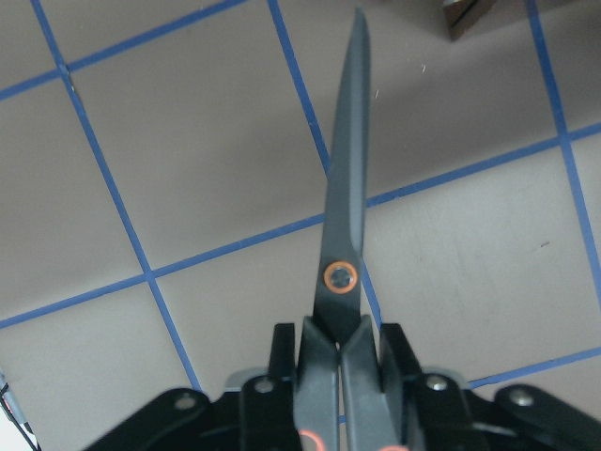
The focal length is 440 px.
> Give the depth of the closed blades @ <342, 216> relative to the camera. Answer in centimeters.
14.2
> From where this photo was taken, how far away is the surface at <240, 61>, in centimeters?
44.5
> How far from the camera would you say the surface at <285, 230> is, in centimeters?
47.8
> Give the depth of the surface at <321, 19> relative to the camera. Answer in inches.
16.9
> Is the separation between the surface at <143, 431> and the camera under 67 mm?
No
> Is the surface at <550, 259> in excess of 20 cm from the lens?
Yes
